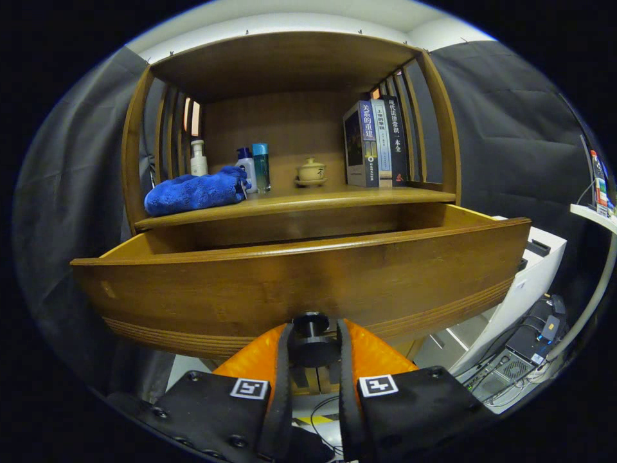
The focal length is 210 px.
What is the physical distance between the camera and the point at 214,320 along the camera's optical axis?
0.485 feet

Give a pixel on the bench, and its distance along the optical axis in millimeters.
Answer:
(297, 200), 290 millimeters

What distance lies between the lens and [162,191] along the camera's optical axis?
0.282 meters

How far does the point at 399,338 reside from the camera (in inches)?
6.23

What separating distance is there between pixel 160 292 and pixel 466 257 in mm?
274

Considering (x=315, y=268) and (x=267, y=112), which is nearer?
(x=315, y=268)

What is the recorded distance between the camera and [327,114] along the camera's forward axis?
584 millimetres

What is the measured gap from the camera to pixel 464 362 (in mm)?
353

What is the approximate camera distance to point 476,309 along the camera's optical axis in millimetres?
167

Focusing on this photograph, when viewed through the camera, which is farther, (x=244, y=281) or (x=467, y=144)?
(x=467, y=144)

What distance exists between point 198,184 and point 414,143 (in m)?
0.467

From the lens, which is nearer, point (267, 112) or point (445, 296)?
point (445, 296)

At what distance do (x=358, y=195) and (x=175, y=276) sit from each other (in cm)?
26.7

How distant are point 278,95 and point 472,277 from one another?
0.738 metres

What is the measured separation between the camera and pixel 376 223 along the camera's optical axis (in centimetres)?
46.1

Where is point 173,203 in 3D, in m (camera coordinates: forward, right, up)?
(0.281, -0.212, 0.053)

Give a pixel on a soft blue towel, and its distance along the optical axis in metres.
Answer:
[195, 191], 0.292 metres

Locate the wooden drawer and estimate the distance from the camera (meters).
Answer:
[297,283], 0.142 meters

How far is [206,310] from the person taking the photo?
0.145m

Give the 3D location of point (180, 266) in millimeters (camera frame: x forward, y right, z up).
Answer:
(132, -94, -28)
